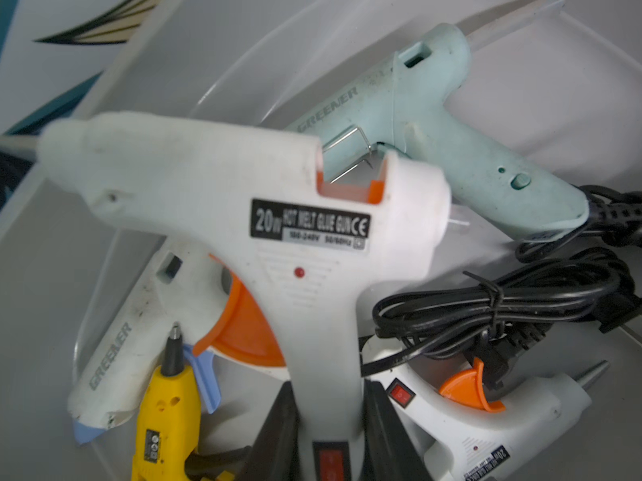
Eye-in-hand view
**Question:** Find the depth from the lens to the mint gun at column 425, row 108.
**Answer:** The camera is 15.6 cm from the mint gun at column 425, row 108.

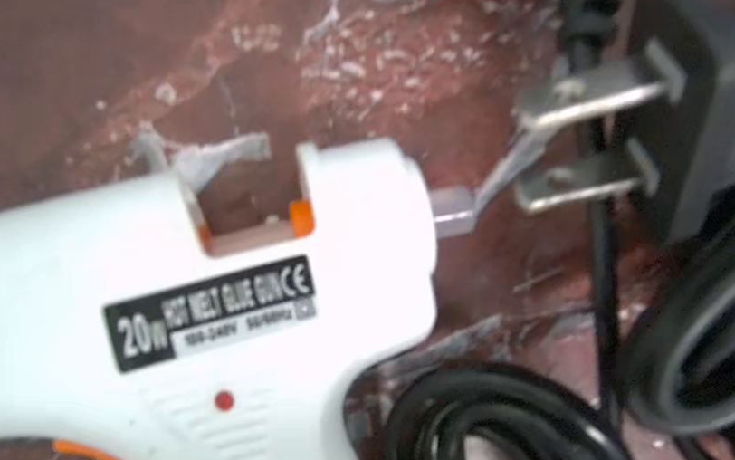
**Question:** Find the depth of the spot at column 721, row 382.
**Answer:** The camera is 8.5 cm from the spot at column 721, row 382.

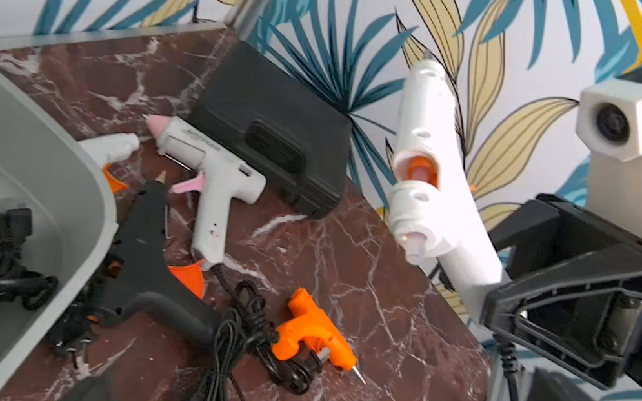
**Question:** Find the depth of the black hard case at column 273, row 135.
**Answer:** The camera is 59.6 cm from the black hard case at column 273, row 135.

